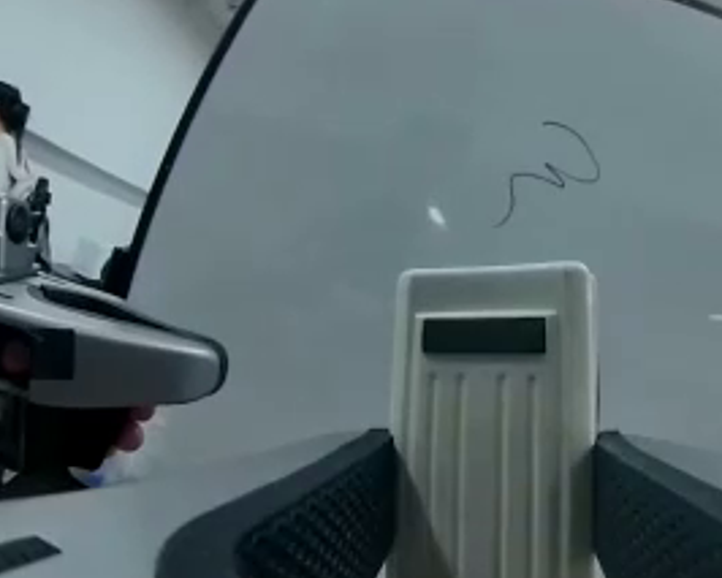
Question: Point to a white eraser.
Answer: (495,470)

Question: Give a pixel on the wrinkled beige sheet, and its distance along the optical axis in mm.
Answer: I don't see any wrinkled beige sheet in this image.

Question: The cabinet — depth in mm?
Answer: I don't see the cabinet anywhere in the frame.

